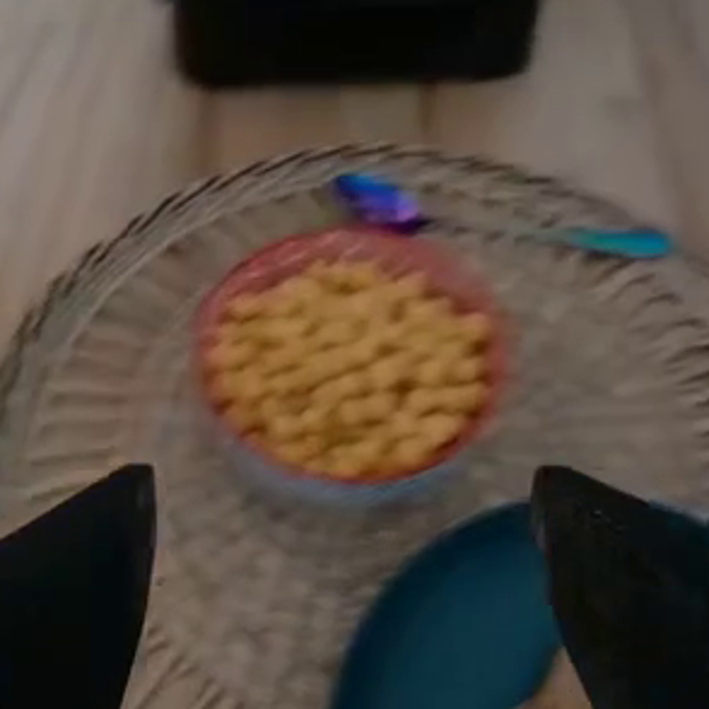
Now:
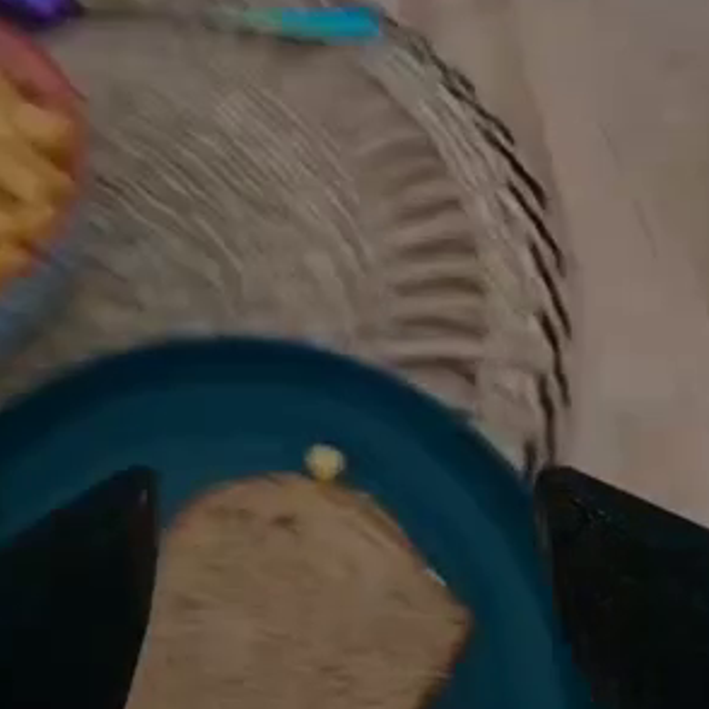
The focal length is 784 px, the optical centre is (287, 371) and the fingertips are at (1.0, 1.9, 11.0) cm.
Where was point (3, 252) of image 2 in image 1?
[451, 421]
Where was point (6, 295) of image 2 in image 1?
[453, 454]
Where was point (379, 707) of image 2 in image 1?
out of view
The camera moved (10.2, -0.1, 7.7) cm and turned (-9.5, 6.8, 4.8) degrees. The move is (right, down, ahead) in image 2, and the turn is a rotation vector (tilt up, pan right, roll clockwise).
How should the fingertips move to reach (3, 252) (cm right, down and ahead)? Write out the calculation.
In image 1: (451, 421)
Lens distortion: small
Without the rotation = (451, 421) rotated by (9.5, -6.8, -4.8) degrees = (354, 281)
Parallax in x = 354 − 3 = 351 px
Pixels from centre = 354 − 287 = 67 px
Depth = (focal length × move right − pixels from centre × move ahead) ÷ parallax = (784 × 10.2 − 67 × 7.7) ÷ 351 = (7996.8 − 515.9) ÷ 351 = 7480.9 ÷ 351 = 21.3 cm
Right of the camera = (x − centre x) × depth ÷ focal length = (3 − 287) × 21.3 ÷ 784 = -7.7 cm
Down from the camera = (y − centre y) × depth ÷ focal length = (252 − 371) × 21.3 ÷ 784 = -3.2 cm
Offset = (right, down, depth) − fingertips = (-7.7, -3.2, 21.3) − (1.0, 1.9, 11.0) = (-8.7, -5.1, 10.3) cm
Would the fingertips close on that exact spot? no
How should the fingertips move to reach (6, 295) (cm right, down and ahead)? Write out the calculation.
In image 1: (453, 454)
Lens distortion: small
Without the rotation = (453, 454) rotated by (9.5, -6.8, -4.8) degrees = (358, 313)
Parallax in x = 358 − 6 = 352 px
Pixels from centre = 358 − 287 = 71 px
Depth = (focal length × move right − pixels from centre × move ahead) ÷ parallax = (784 × 10.2 − 71 × 7.7) ÷ 352 = (7996.8 − 546.7) ÷ 352 = 7450.1 ÷ 352 = 21.2 cm
Right of the camera = (x − centre x) × depth ÷ focal length = (6 − 287) × 21.2 ÷ 784 = -7.6 cm
Down from the camera = (y − centre y) × depth ÷ focal length = (295 − 371) × 21.2 ÷ 784 = -2.1 cm
Offset = (right, down, depth) − fingertips = (-7.6, -2.1, 21.2) − (1.0, 1.9, 11.0) = (-8.6, -4.0, 10.2) cm
Would the fingertips close on that exact spot? no
